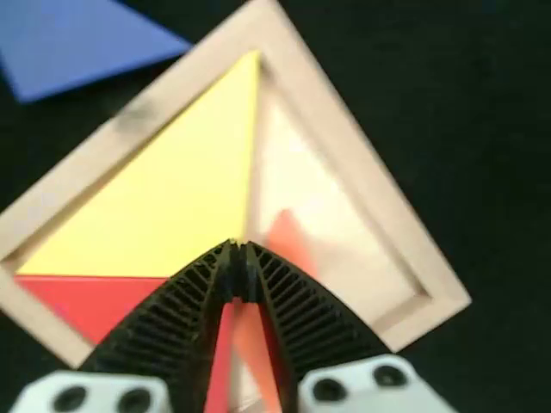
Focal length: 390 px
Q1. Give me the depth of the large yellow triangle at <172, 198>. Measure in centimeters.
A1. Approximately 12.7 cm.

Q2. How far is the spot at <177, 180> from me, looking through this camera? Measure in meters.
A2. I'd say 0.125 m.

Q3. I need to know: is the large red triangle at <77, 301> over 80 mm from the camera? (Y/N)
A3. Y

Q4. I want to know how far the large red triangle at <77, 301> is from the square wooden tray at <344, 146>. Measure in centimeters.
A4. ~10.3 cm

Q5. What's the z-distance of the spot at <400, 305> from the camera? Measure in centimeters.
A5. Around 14.5 cm.

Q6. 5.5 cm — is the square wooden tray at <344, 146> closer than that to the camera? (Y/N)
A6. N

